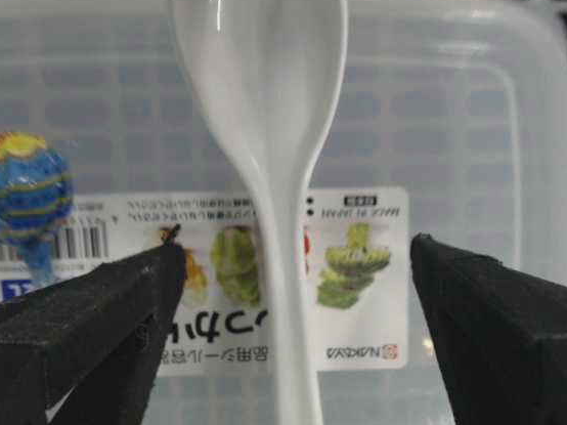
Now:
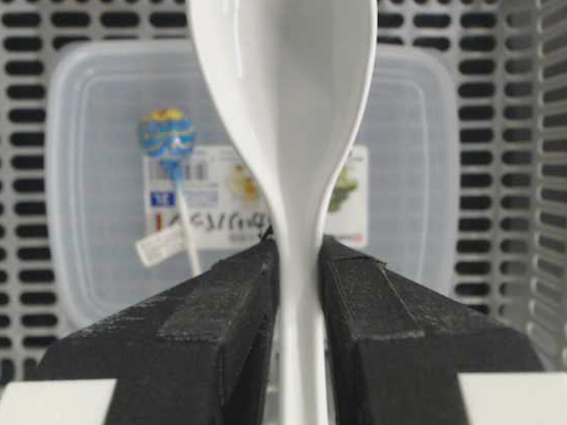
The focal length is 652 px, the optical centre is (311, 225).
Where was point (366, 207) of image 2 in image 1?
[407, 300]
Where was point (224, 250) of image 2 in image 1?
hidden
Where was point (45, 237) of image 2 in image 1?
out of view
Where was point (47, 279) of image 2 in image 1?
out of view
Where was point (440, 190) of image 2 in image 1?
[545, 266]
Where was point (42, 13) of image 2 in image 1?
out of view
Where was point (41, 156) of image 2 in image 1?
out of view
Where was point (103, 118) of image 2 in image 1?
out of view
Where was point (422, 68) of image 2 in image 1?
[516, 33]
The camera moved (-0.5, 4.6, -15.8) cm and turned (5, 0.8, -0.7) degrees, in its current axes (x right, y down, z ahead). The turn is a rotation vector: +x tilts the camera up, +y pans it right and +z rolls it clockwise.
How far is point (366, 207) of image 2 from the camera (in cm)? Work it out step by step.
Same point in image 1: (407, 300)
Lens distortion: small
With the camera's turn undone = (407, 300) rotated by (-5, -0.8, 0.7) degrees = (398, 359)
Disparity in y = 359 − 207 = 152 px
Pixels from centre = 359 − 225 = 134 px
Depth = (focal length × move down − pixels from centre × move ahead) / disparity = (652 × 4.6 − 134 × (-15.8)) / 152 = (2999.2 − (-2117.2)) / 152 = 5116.4 / 152 = 33.7 cm
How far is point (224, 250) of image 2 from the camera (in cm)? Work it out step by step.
Same point in image 1: hidden, so can't triangulate
Depth ≈ 33.5 cm
